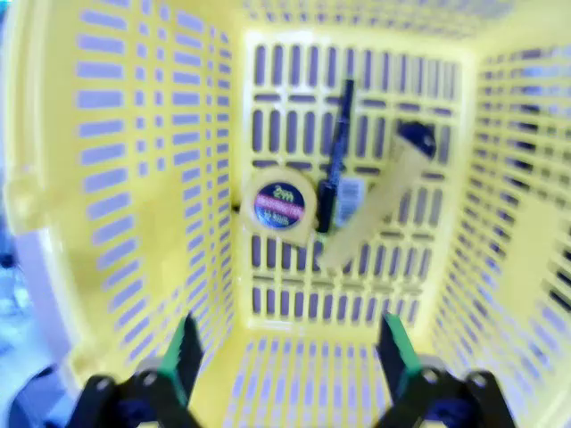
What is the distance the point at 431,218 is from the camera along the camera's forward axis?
0.258 metres

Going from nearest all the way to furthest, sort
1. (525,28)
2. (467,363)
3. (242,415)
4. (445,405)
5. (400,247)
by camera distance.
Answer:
1. (445,405)
2. (525,28)
3. (467,363)
4. (242,415)
5. (400,247)

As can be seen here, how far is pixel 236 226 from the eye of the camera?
282mm

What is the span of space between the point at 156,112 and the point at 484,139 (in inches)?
8.65

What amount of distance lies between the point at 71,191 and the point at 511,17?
247 millimetres

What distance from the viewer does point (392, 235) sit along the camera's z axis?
268mm

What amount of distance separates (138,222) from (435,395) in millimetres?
149

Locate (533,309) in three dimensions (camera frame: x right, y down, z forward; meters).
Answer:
(0.141, 0.050, 0.141)

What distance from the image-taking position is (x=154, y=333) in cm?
17.2

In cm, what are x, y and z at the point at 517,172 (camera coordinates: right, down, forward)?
(14.5, -3.1, 16.4)

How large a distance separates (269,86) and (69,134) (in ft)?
0.567

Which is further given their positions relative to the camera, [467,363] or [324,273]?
[324,273]

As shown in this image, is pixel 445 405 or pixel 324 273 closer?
pixel 445 405

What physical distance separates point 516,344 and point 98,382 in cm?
21.3

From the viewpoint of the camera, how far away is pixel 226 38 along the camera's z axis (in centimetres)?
20.7

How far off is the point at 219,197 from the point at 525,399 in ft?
0.827

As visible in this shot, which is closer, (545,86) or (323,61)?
(545,86)

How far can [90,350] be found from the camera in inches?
4.77

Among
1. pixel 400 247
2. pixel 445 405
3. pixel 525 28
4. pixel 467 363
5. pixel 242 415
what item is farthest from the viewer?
pixel 400 247

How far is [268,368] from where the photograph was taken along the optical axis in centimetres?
26.8

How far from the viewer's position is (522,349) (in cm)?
14.4

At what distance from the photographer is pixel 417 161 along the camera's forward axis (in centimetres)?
22.9

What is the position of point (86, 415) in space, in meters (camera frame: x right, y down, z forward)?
(-0.058, 0.057, 0.069)
